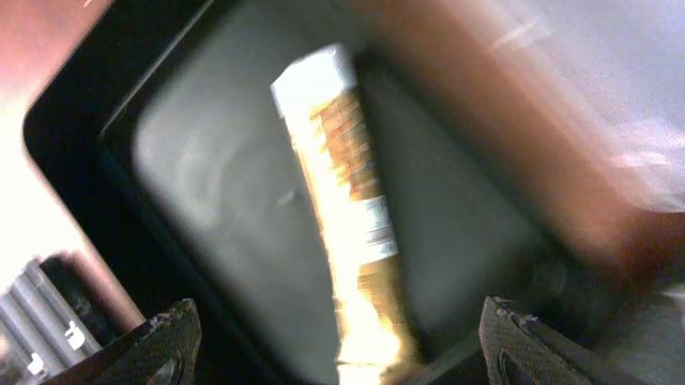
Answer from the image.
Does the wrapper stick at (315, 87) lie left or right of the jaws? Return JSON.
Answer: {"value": "left"}
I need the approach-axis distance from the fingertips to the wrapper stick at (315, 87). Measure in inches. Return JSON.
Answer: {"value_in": 5.0}
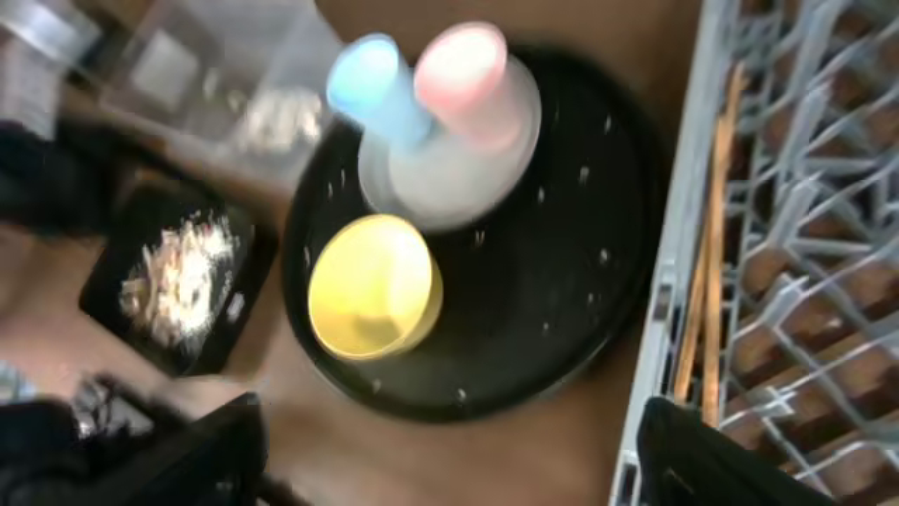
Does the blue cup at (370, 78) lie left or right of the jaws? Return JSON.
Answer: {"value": "left"}
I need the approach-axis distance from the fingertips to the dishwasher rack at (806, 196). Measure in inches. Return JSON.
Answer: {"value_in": 5.9}
